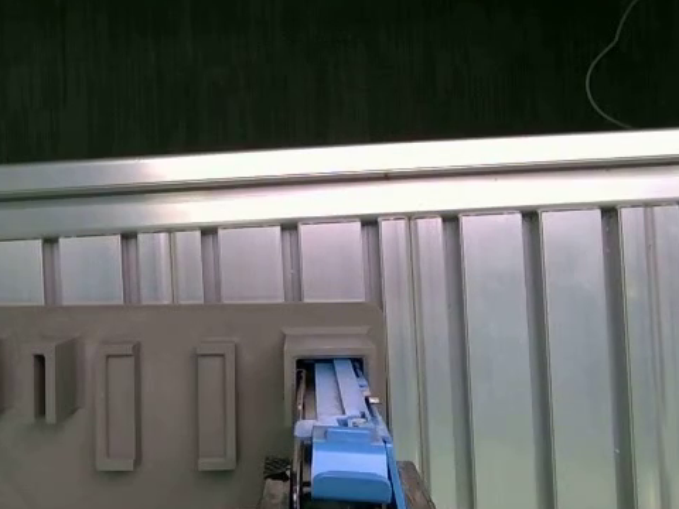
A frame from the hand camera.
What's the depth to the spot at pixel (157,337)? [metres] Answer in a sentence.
Relative to the camera, the spot at pixel (157,337) sits at a depth of 0.263 m.

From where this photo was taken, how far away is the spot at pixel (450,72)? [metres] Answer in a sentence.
The distance from the camera to the spot at pixel (450,72) is 1.097 m.

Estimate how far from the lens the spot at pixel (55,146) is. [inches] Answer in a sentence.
The depth of the spot at pixel (55,146) is 40.8 in.

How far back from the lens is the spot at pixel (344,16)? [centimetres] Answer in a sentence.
The camera sees the spot at pixel (344,16) at a depth of 107.8 cm.

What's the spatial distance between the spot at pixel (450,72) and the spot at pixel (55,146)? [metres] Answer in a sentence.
Between the spot at pixel (450,72) and the spot at pixel (55,146), the distance is 0.779 m.

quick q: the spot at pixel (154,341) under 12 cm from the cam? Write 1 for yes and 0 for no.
0

